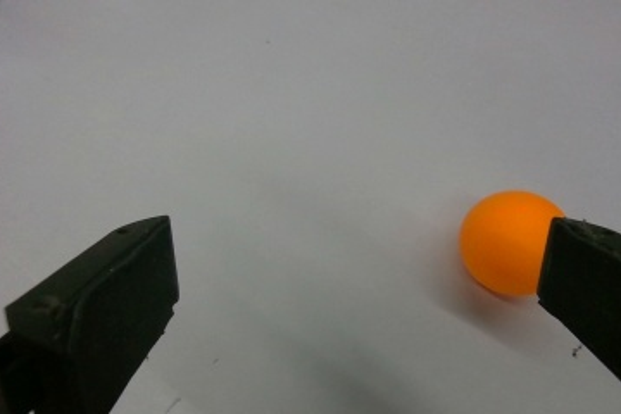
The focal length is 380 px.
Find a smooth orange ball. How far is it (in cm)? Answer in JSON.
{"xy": [504, 228], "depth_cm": 13.4}
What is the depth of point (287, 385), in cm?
13.8
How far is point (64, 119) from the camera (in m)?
0.20
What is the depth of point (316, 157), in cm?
19.3
